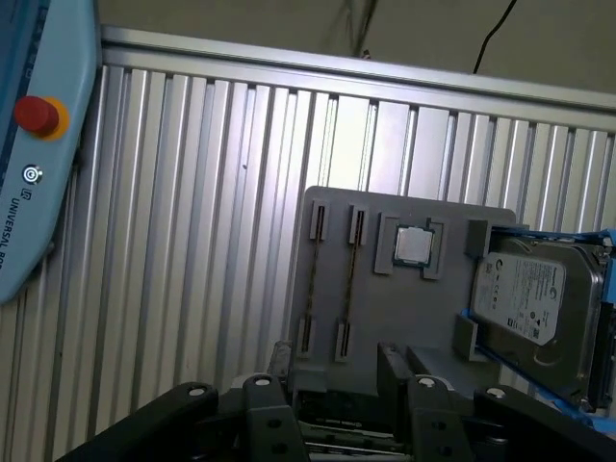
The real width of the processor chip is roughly 1.3 inches.
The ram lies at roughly 14.3 inches from the camera.
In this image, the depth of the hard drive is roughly 10.6 inches.
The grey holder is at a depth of 14.5 inches.
